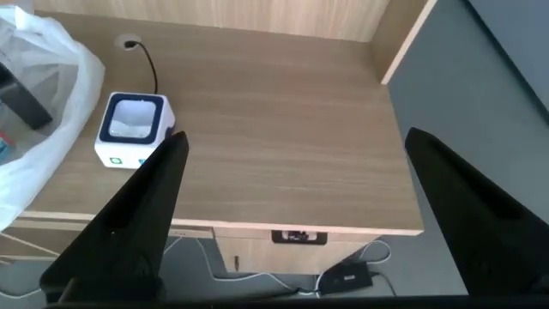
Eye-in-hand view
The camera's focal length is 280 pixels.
> Let me check the distance from the spot at pixel (364, 50) to the spot at pixel (28, 41).
A. 687 millimeters
B. 343 millimeters
A. 687 millimeters
> Work out how far the spot at pixel (360, 63) is from the camera's viewpoint.
A. 439 millimeters
B. 666 millimeters
C. 290 millimeters
B. 666 millimeters
> Distance of the spot at pixel (538, 155) from the lens?
A. 3220 millimeters
B. 1480 millimeters
C. 680 millimeters
B. 1480 millimeters
> What is the distance between the camera and the spot at pixel (344, 178)?
A. 506 millimeters
B. 105 millimeters
C. 177 millimeters
D. 299 millimeters
A. 506 millimeters
